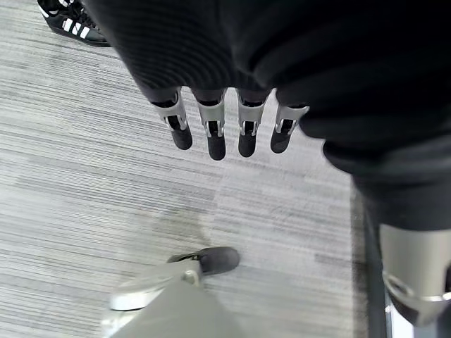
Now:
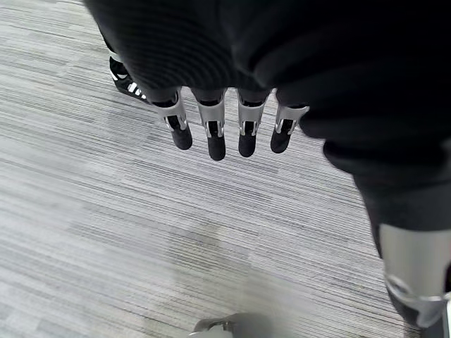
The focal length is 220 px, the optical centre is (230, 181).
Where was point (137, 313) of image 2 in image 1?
[105, 257]
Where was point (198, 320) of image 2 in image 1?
[169, 256]
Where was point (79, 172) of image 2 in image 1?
[18, 124]
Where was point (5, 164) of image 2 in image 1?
out of view
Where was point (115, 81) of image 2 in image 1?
[47, 19]
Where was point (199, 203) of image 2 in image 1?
[159, 149]
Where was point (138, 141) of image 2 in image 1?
[83, 87]
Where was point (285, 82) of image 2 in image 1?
on the gripper
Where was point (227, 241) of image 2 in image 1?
[191, 183]
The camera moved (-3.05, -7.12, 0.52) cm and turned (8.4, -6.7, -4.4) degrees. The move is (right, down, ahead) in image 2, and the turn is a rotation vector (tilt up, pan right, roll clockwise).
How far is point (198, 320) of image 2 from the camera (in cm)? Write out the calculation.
Same point in image 1: (169, 256)
Lens distortion: small
With the camera's turn undone = (169, 256) rotated by (-8.4, 6.7, 4.4) degrees = (186, 287)
Disparity in y = 287 − 320 = -33 px
Pixels from centre = 287 − 181 = 106 px
Depth = (focal length × move down − pixels from centre × move ahead) / disparity = (220 × (-7.12) − 106 × 0.52) / (-33) = (-1566.4 − 55.12) / (-33) = -1621.52 / (-33) = 49.1 cm
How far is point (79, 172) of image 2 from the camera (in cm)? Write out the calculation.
Same point in image 1: (18, 124)
Lens distortion: small
With the camera's turn undone = (18, 124) rotated by (-8.4, 6.7, 4.4) degrees = (71, 148)
Disparity in y = 148 − 172 = -24 px
Pixels from centre = 148 − 181 = -33 px
Depth = (focal length × move down − pixels from centre × move ahead) / disparity = (220 × (-7.12) − (-33) × 0.52) / (-24) = (-1566.4 − (-17.16)) / (-24) = -1549.24 / (-24) = 64.6 cm
